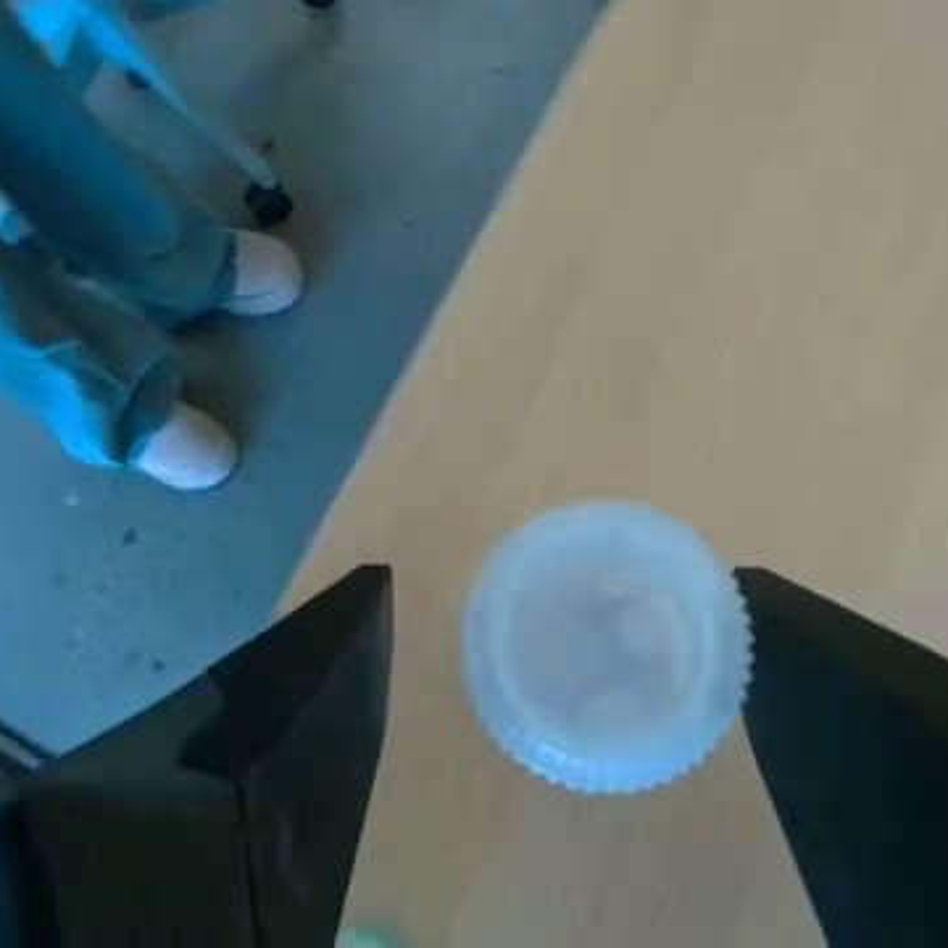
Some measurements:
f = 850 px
The straight-line distance between the gripper tips and the white-capped bottle near <601, 646> is 1.7 centimeters.
